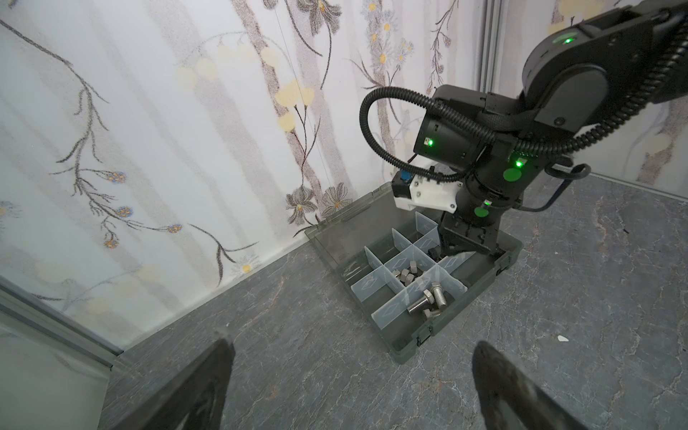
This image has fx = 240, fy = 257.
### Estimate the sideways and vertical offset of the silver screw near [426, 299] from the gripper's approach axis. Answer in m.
right 0.13 m, then down 0.23 m

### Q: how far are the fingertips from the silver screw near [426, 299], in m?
approx 0.36 m

